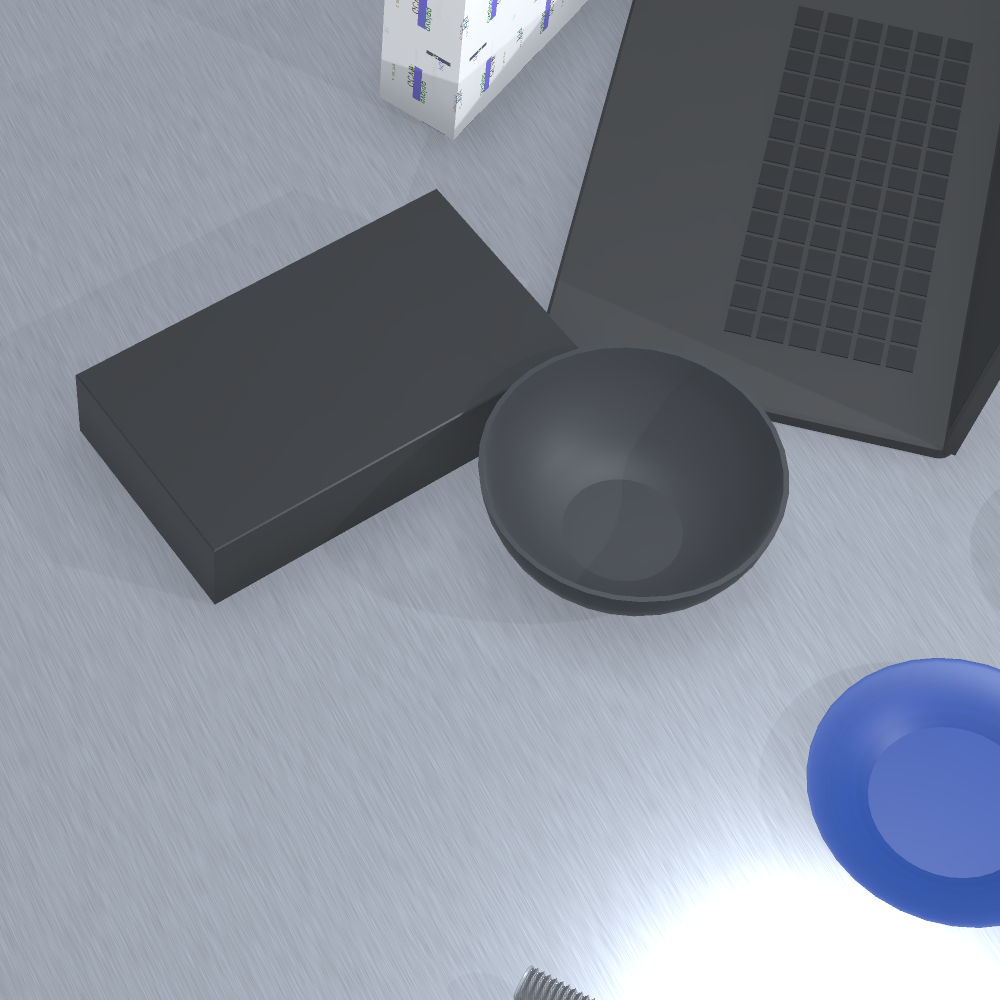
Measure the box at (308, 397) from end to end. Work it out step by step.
Physical span ≈ 24.8 cm
Edge pixels: (132, 497), (518, 280)
Span in the image = √((518 − 132)² + (497 − 280)²) = 443 px
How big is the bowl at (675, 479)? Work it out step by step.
Physical span ≈ 16.6 cm
Edge pixels: (480, 479), (788, 479)
Span in the image = 788 − 480 = 308 px
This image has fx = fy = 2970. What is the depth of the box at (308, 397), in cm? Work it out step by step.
Distance from the camera = focal length × physical span ÷ span in the image = 2970 × 24.8 ÷ 443 = 166.3 cm
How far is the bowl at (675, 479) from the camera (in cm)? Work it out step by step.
Distance from the camera = focal length × physical span ÷ span in the image = 2970 × 16.6 ÷ 308 = 160.1 cm
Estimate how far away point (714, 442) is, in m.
1.65
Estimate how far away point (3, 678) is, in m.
1.57
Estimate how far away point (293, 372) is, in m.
1.63
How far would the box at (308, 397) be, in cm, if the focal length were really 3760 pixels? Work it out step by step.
Distance from the camera = focal length × physical span ÷ span in the image = 3760 × 24.8 ÷ 443 = 210.5 cm
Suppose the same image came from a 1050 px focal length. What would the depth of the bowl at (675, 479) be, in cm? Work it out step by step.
Distance from the camera = focal length × physical span ÷ span in the image = 1050 × 16.6 ÷ 308 = 56.6 cm
